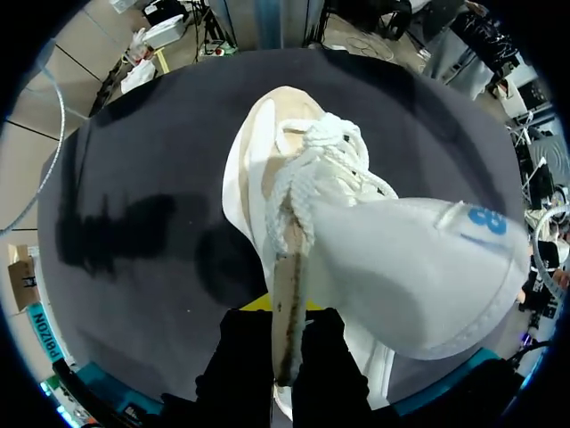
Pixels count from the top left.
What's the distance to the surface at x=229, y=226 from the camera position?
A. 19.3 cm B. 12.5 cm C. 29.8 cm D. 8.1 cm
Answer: A
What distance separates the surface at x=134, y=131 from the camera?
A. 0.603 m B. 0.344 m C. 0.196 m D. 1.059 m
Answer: C
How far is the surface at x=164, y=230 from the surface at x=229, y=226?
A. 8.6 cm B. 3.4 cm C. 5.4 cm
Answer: A
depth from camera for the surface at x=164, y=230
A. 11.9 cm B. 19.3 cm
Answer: B
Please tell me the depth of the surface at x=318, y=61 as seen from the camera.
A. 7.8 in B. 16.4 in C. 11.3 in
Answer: A
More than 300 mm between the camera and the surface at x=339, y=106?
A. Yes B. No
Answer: B
